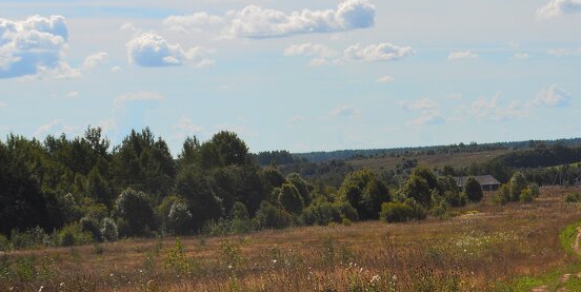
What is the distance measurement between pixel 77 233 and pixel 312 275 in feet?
176

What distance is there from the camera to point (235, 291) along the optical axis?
17.9 meters

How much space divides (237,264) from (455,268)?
661 centimetres

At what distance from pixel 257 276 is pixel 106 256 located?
2783 cm

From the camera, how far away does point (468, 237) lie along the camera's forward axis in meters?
49.7

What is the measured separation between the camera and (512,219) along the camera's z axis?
74821 millimetres

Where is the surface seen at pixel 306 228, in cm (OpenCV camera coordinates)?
(169, 789, 8039)

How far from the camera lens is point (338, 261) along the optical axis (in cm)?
2257

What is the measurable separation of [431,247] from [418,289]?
20.6 m

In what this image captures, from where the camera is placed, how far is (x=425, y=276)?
779 inches

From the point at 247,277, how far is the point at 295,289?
3283 millimetres

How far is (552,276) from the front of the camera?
29.8 m

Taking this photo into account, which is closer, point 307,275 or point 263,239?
point 307,275

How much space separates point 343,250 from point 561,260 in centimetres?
1351

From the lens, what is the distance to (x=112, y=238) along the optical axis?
73.0 meters

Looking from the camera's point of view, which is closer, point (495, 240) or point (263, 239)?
point (495, 240)

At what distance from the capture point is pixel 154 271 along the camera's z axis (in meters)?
26.2

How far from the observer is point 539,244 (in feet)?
152

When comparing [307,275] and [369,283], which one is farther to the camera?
[307,275]

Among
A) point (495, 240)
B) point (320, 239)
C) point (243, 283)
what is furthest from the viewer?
point (320, 239)

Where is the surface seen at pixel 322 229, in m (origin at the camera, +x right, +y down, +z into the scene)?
(3.00, 7.48, 75.09)

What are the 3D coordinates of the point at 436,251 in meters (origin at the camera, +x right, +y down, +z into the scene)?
(5.70, 4.10, 32.03)

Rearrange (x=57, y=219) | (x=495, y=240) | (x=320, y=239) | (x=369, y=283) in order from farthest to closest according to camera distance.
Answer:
(x=57, y=219) → (x=320, y=239) → (x=495, y=240) → (x=369, y=283)
